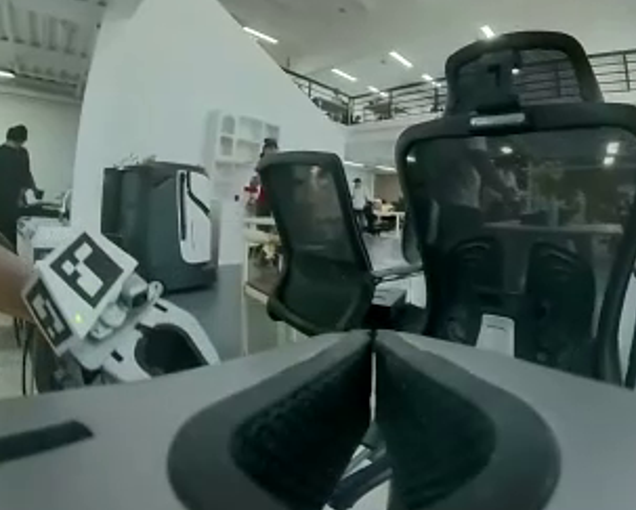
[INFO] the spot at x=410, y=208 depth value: 69.8 cm.
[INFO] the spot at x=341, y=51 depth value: 586.8 cm.
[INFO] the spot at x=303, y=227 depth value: 107.9 cm.
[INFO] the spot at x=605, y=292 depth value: 43.6 cm.
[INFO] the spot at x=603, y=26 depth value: 295.8 cm.
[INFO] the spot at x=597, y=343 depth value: 46.6 cm.
